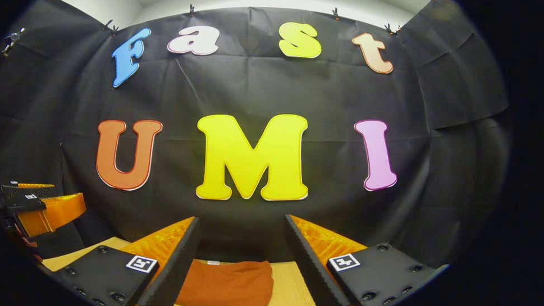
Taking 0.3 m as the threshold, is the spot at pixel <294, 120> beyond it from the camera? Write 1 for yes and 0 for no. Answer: 1
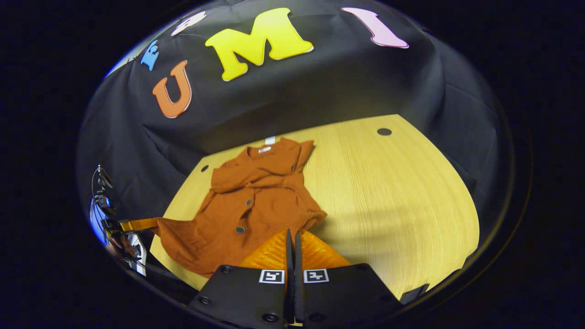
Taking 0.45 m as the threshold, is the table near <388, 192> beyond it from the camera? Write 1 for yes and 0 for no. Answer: 0
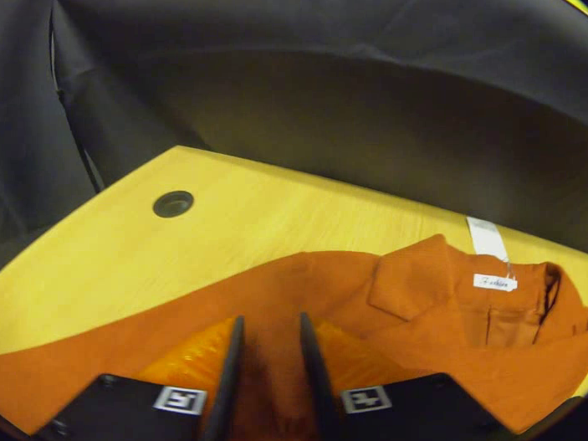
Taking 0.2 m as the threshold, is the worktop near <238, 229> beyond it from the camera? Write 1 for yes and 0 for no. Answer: 1
